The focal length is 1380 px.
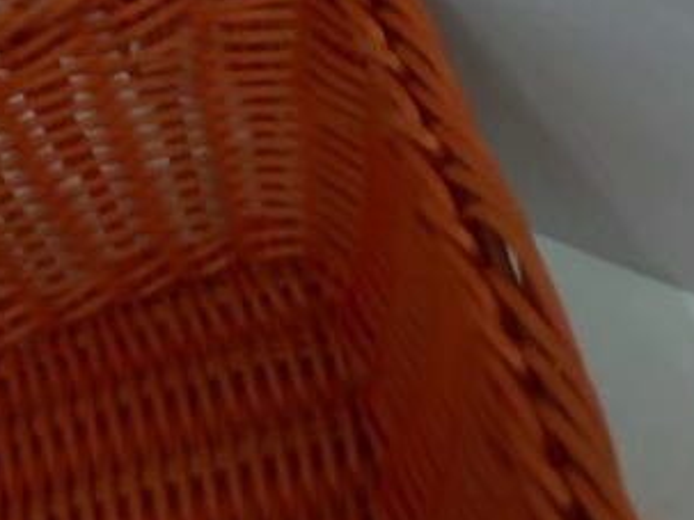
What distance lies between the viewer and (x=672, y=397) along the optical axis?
334 millimetres

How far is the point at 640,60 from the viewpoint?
28.2 cm

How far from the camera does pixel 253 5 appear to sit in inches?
12.19

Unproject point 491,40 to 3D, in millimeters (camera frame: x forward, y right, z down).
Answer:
(305, 32, -48)

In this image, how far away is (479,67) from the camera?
0.317 metres

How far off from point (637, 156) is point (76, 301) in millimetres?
156

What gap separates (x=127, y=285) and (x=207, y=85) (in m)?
0.072

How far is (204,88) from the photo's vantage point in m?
0.327

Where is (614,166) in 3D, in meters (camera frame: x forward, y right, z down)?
(0.318, 0.060, -0.021)

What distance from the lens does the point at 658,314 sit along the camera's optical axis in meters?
0.345

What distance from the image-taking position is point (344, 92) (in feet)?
1.009

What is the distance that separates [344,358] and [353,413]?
0.015m

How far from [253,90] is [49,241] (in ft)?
0.239

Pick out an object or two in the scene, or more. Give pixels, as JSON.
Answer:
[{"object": "orange basket", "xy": [83, 452]}]

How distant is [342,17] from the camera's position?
294 millimetres
